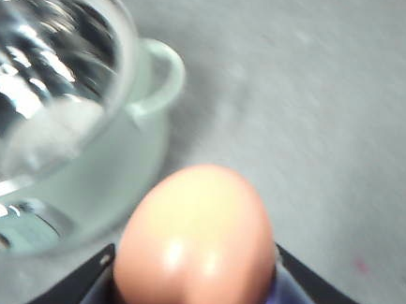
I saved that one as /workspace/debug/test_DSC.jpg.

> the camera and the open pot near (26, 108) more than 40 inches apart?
no
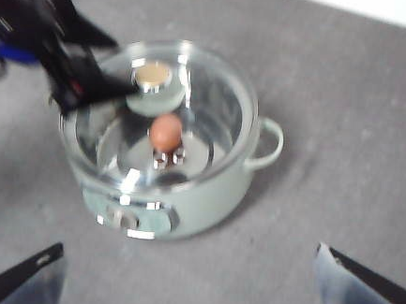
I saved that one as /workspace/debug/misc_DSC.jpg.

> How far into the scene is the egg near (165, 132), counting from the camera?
21.8 inches from the camera.
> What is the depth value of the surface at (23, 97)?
It's 28.4 inches away.
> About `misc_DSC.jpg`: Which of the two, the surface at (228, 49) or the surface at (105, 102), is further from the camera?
Looks like the surface at (228, 49).
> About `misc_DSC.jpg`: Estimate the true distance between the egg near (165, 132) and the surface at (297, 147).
Straight line: 8.4 inches.
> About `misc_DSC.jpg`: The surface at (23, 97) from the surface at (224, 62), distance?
About 14.7 inches apart.
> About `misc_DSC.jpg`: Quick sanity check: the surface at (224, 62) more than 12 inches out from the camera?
yes
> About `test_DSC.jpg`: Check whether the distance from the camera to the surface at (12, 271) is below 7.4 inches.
no
